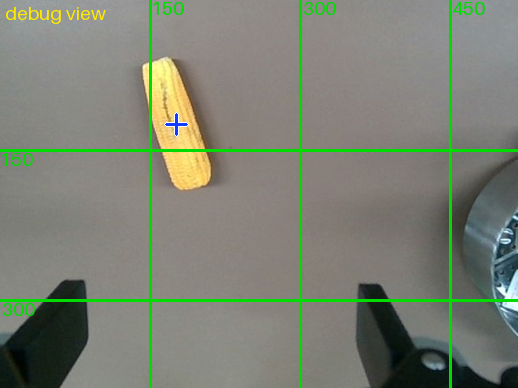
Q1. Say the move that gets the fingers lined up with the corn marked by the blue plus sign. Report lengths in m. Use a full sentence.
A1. Aligning the claw with the corn marked by the blue plus sign in the tool frame takes 0.075 m to the left and 0.021 m up.

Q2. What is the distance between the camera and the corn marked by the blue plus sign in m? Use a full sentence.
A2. Along the camera's viewing axis, the corn marked by the blue plus sign is 0.515 m out.

